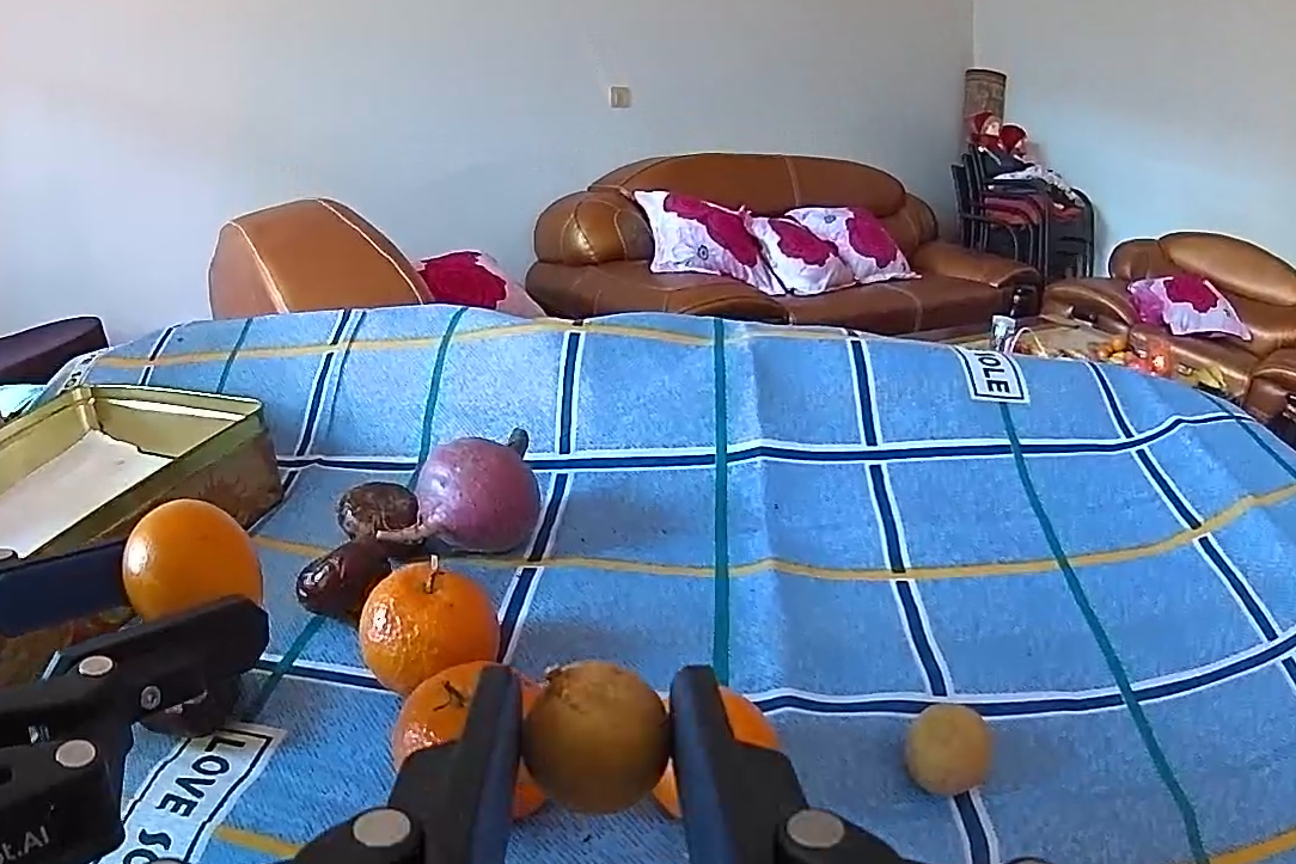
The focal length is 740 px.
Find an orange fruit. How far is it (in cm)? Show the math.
Location: (425, 617)
Edge pixels: (360, 648), (487, 597)
Span in pixels = √((487 - 360)² + (648 - 597)²) = 137 px
True span ≈ 4.5 cm
Depth = focal length · true span / span in pixels = 740 · 4.5 / 137 = 24.3 cm
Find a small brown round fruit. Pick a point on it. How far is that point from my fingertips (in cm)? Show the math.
Where the fingertips would meet: at (595, 701), depth ≈ 12.9 cm
Small brown round fruit: at (597, 741), depth ≈ 10.7 cm
Forward = object depth - fingertip depth = 10.7 - 12.9 = -2.2 cm
Right of the fingertips ≈ 0.0 cm
Down from the fingertips ≈ 0.0 cm
Distance = √(forward² + right² + down²) = √((-2.2)² + 0.0² + 0.0²) = 2.2 cm
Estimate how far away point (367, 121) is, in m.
2.246
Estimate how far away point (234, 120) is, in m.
2.019
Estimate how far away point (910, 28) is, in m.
3.119
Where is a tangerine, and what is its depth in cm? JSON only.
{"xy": [185, 552], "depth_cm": 15.3}
